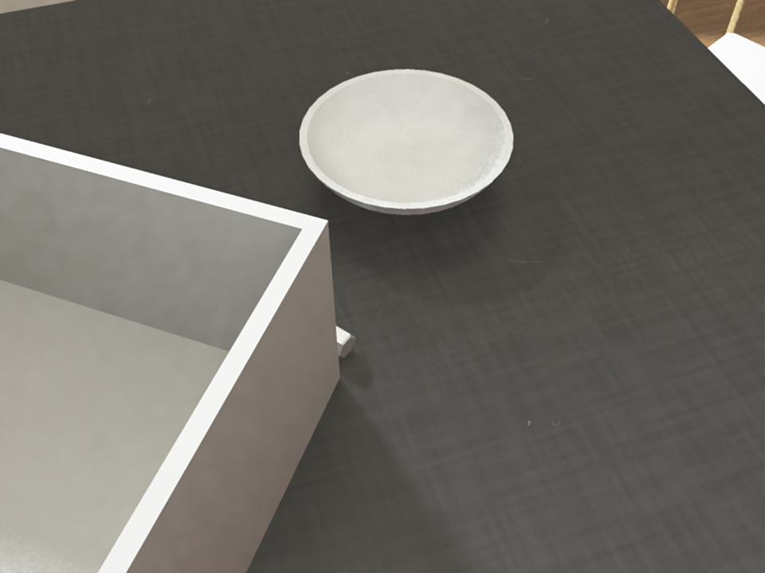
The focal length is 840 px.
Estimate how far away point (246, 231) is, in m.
0.231
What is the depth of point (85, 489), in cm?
25.2
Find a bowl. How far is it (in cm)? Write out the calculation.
Position in the image: (406, 141)
Edges: (300, 142), (512, 142)
Size in the image = 512 − 300 = 212 px
True size ≈ 8.3 cm
Distance from the camera = focal length × true size / size in the image = 840 × 8.3 / 212 = 32.9 cm
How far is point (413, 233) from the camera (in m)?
0.323
